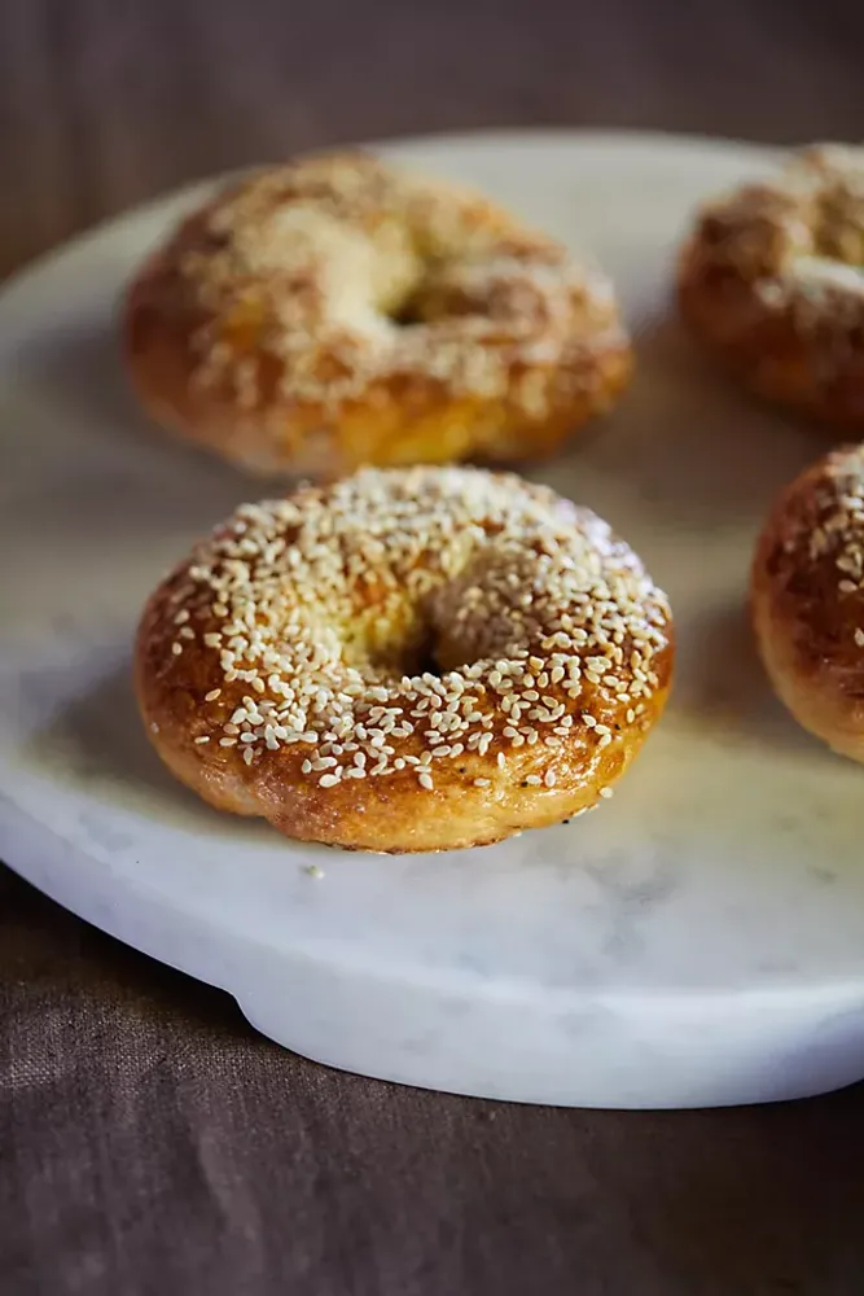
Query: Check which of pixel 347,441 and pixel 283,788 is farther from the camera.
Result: pixel 347,441
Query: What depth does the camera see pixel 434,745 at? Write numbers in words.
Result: forty centimetres
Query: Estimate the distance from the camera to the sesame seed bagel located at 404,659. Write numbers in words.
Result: forty-three centimetres
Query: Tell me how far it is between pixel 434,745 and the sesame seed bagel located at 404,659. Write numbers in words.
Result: four centimetres
